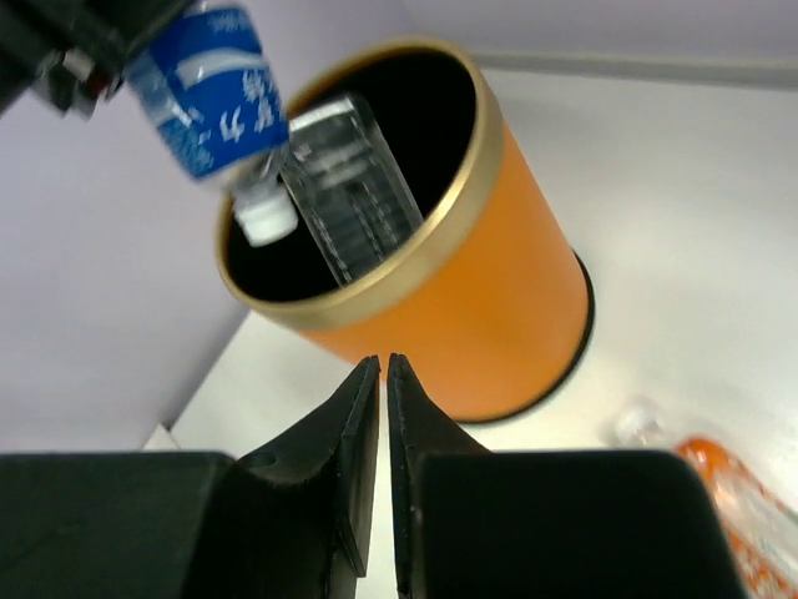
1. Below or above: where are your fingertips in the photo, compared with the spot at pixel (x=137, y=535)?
above
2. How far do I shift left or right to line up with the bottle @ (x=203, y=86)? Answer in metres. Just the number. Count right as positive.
-0.086
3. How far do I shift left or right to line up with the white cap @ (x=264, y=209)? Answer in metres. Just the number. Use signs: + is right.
-0.070
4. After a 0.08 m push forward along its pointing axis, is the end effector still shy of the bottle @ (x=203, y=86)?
yes
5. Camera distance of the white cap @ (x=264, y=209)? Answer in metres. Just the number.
0.272
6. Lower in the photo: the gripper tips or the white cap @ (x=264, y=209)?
the gripper tips
